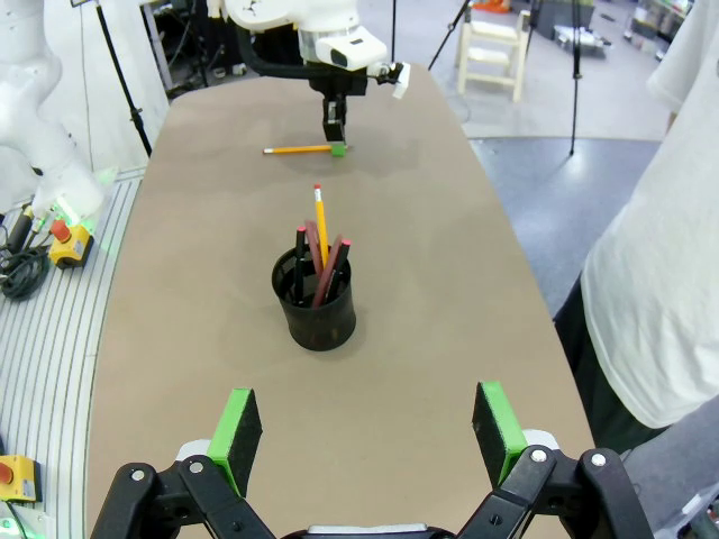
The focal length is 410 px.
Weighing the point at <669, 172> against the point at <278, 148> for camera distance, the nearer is the point at <669, 172>.
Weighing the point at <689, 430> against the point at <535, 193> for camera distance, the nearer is the point at <689, 430>.
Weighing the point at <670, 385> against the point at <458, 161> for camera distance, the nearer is the point at <670, 385>.
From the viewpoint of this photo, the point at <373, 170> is sixty-five centimetres away.
